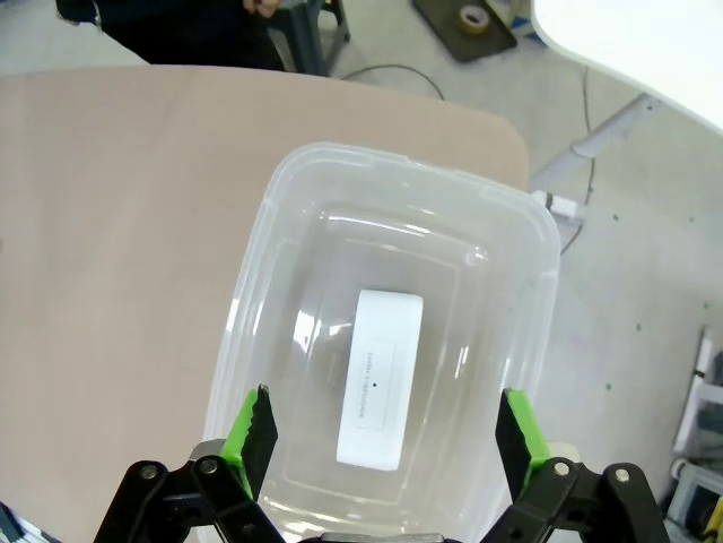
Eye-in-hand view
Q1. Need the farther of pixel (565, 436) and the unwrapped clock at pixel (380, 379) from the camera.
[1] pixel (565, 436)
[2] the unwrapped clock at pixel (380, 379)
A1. [1] pixel (565, 436)

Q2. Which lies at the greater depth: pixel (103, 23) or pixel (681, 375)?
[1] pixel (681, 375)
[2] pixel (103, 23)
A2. [1] pixel (681, 375)

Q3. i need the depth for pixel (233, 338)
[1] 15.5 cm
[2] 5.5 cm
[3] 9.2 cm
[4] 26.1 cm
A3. [4] 26.1 cm

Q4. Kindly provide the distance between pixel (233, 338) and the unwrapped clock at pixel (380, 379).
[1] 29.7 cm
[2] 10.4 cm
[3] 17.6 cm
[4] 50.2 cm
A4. [2] 10.4 cm

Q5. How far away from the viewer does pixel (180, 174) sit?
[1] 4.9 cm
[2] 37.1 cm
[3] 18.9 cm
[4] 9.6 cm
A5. [2] 37.1 cm

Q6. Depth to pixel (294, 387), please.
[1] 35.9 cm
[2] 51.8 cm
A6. [1] 35.9 cm

